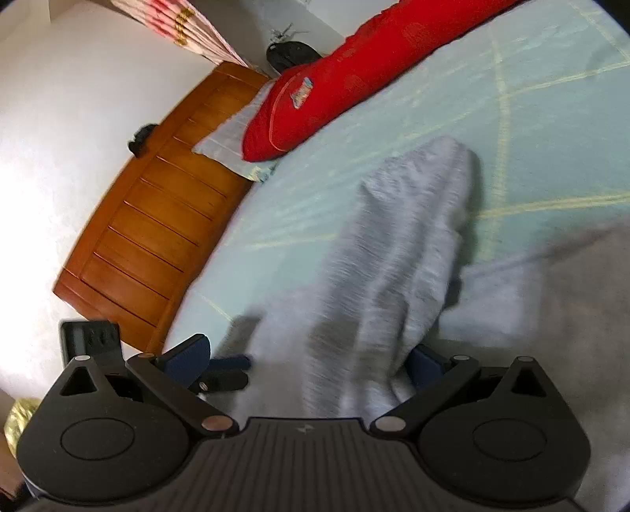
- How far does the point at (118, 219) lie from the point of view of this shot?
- 101.1 cm
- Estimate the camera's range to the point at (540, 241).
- 12.6 cm
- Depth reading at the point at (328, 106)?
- 67.3 cm
